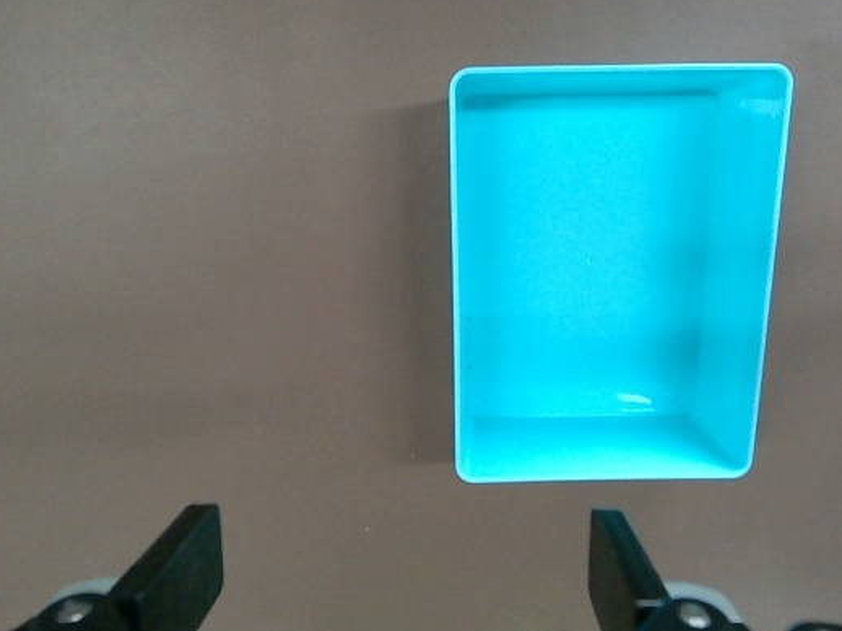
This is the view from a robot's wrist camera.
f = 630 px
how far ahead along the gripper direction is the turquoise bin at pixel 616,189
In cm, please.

40.0 cm

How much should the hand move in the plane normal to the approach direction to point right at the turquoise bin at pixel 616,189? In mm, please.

158 mm to the right and 105 mm up

